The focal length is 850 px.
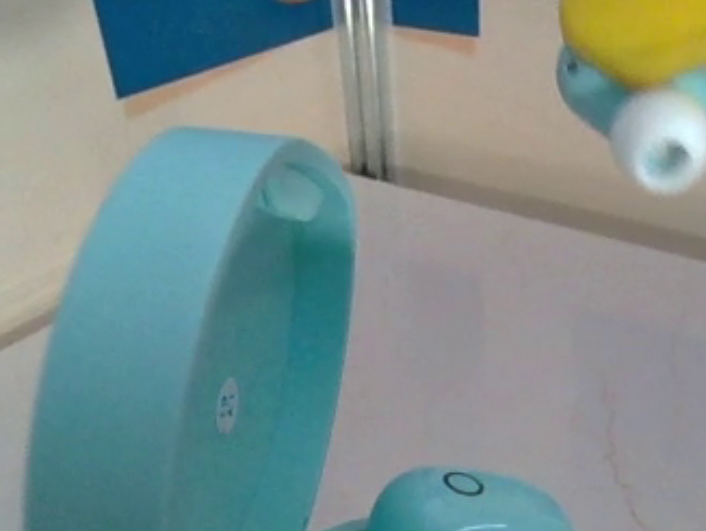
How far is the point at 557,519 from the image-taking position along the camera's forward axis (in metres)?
0.079

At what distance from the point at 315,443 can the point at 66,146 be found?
604 millimetres

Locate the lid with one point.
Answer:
(189,419)

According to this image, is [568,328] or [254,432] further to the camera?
[568,328]

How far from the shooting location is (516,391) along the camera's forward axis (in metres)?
0.519

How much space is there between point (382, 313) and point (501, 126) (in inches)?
11.10

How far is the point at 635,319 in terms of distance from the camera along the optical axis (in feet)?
1.906

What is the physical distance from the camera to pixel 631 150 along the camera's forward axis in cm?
10.0

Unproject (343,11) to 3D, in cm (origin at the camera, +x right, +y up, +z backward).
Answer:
(-0.6, 23.7, -84.3)

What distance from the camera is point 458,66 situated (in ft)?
2.689

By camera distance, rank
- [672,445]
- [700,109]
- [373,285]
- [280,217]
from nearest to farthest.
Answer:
[280,217] < [700,109] < [672,445] < [373,285]

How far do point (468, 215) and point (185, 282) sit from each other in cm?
71.5

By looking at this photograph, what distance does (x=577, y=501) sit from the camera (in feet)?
1.401

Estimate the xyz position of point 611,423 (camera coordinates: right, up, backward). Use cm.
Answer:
(15.2, -9.2, -48.1)

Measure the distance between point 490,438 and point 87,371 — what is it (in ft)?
1.476

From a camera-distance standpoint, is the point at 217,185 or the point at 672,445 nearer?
the point at 217,185

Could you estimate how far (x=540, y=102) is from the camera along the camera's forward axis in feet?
2.549

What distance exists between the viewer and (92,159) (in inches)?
26.55
